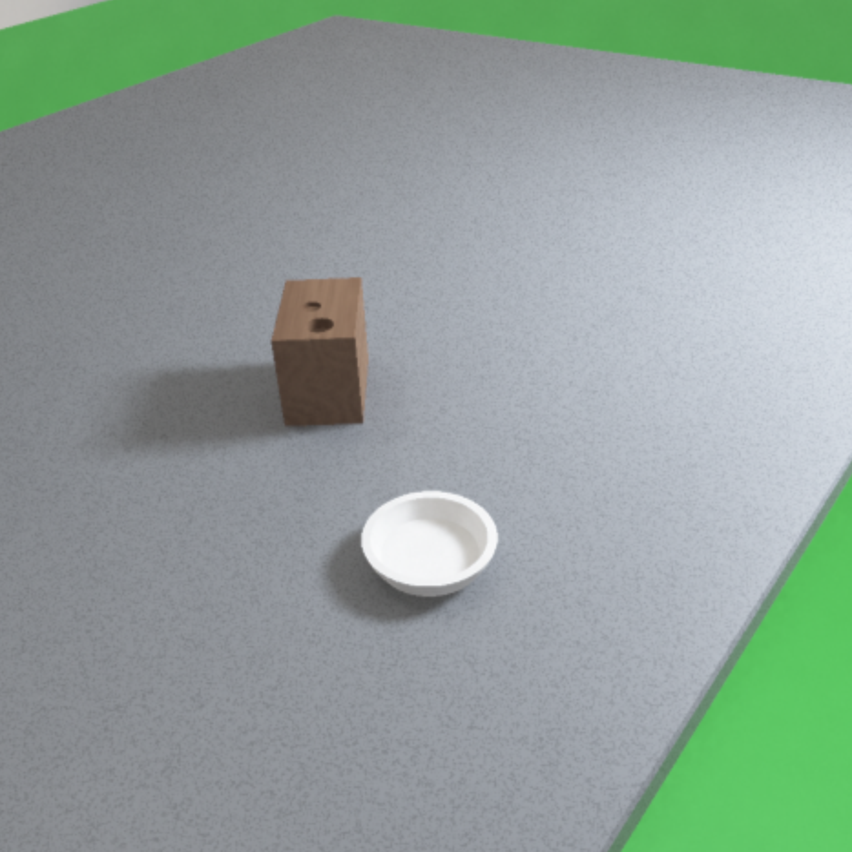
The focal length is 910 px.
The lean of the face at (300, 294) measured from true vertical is 89°.
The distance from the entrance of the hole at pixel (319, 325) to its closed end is 0.7 cm.
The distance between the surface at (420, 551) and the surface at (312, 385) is 14.4 cm.
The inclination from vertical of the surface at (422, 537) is 90°.
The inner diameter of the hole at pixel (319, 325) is 1.8 cm.
